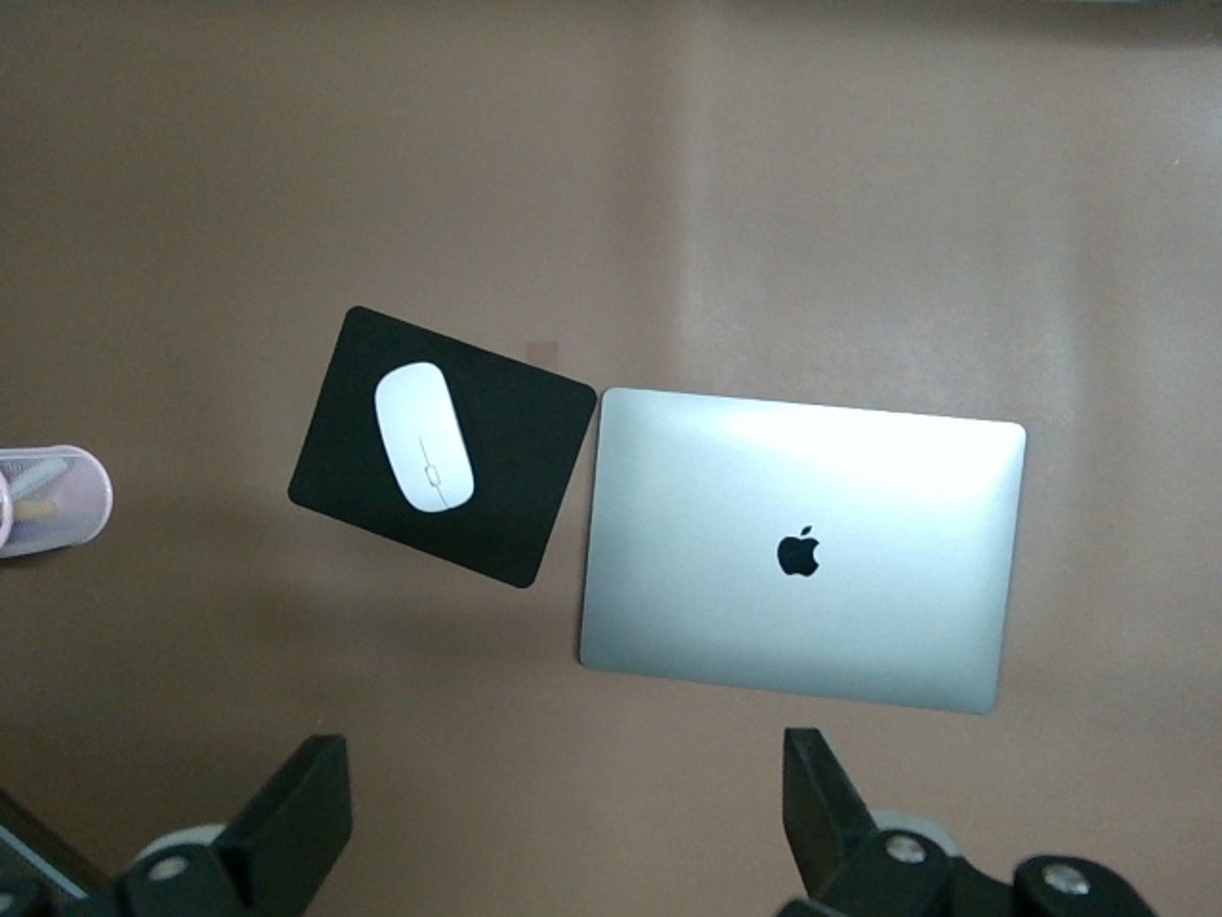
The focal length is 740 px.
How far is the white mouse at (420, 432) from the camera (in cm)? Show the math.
True size ≈ 11.1 cm
Edges: (402, 368), (444, 511)
Apparent size = sqrt((444 - 402)^2 + (511 - 368)^2) = 149 px
Depth = focal length * true size / apparent size = 740 * 11.1 / 149 = 55.1 cm
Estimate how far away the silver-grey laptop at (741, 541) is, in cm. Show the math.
True size ≈ 30.0 cm
Edges: (593, 527), (1009, 569)
Apparent size = sqrt((1009 - 593)^2 + (569 - 527)^2) = 418 px
Depth = focal length * true size / apparent size = 740 * 30.0 / 418 = 53.1 cm
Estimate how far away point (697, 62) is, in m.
0.54
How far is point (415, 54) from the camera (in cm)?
55.8
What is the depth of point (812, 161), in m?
0.53
